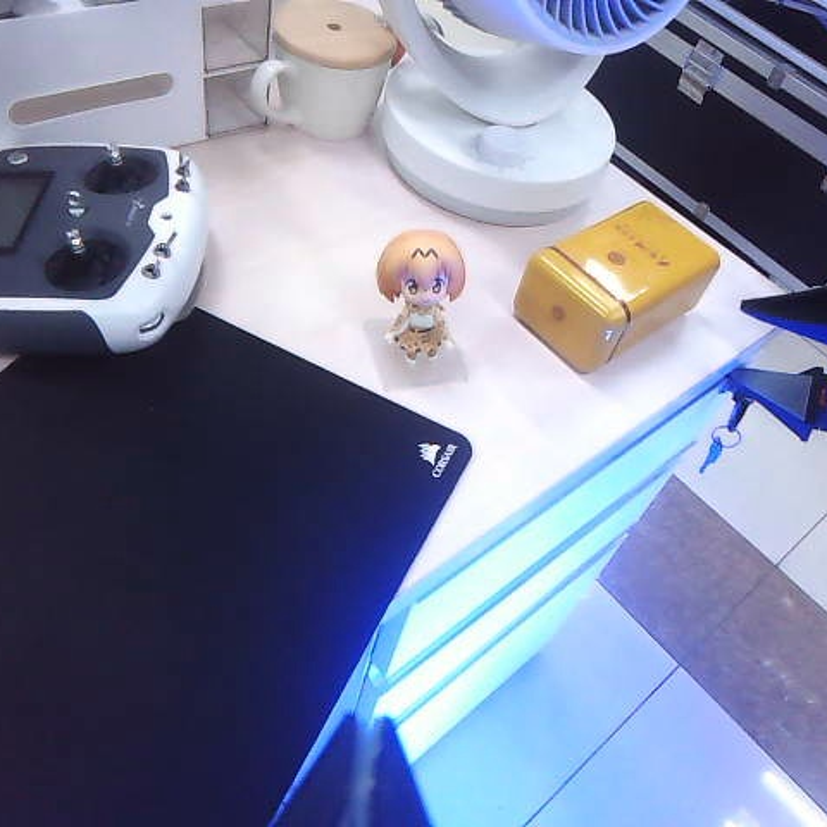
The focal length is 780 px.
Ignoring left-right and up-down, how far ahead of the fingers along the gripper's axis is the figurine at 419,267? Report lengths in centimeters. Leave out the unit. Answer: 39.0
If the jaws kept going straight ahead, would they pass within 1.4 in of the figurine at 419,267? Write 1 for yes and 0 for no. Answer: 0
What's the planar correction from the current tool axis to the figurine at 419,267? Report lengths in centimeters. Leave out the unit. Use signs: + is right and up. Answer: [-0.9, -7.1]
